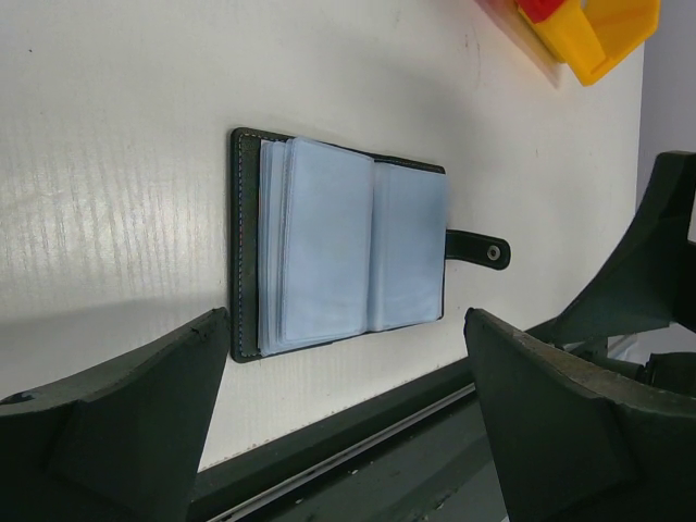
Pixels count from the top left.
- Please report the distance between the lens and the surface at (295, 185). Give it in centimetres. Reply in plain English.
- From the lens, the surface at (295, 185) is about 19.4 centimetres away.
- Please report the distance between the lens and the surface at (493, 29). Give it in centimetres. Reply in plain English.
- From the lens, the surface at (493, 29) is about 32.6 centimetres away.
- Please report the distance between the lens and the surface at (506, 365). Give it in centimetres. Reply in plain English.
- From the lens, the surface at (506, 365) is about 11.0 centimetres away.
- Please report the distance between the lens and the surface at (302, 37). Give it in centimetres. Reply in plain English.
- From the lens, the surface at (302, 37) is about 20.3 centimetres away.
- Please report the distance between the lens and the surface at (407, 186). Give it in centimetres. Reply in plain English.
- From the lens, the surface at (407, 186) is about 25.1 centimetres away.
